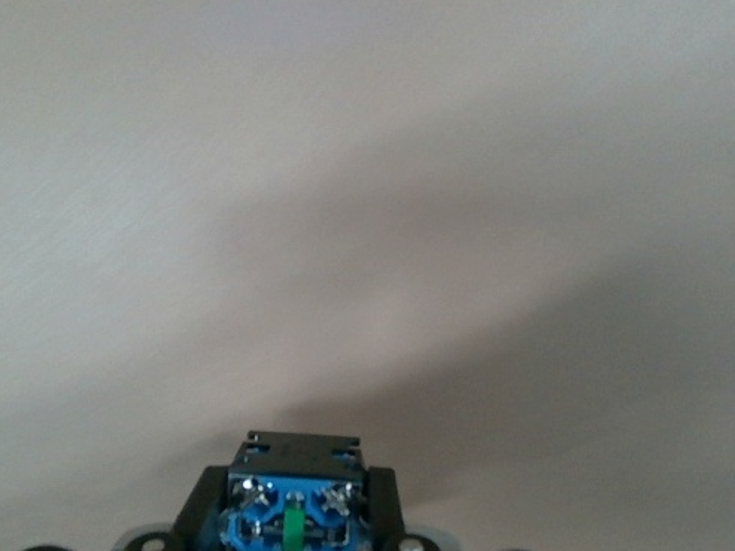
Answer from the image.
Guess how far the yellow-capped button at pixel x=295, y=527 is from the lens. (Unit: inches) 5.3 in
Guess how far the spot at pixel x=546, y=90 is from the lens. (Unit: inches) 7.2 in
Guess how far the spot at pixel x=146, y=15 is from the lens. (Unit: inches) 6.8 in
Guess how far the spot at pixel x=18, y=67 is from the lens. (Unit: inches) 6.8 in
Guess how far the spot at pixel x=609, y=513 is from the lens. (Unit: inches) 8.0 in
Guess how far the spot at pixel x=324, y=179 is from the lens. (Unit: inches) 7.2 in
